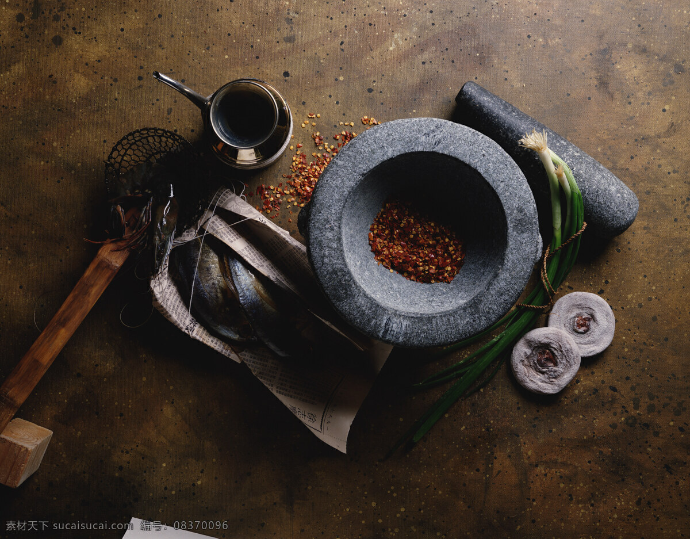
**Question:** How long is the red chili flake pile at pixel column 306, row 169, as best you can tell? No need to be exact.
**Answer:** Approx. 122 mm.

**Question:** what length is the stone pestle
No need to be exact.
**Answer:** Approx. 180 mm.

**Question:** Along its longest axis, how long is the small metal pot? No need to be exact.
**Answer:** Approx. 125 mm.

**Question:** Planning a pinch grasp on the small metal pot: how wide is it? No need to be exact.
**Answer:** Approx. 74 mm.

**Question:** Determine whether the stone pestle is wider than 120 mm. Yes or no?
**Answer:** No.

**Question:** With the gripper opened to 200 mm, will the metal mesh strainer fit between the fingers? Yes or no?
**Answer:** Yes.

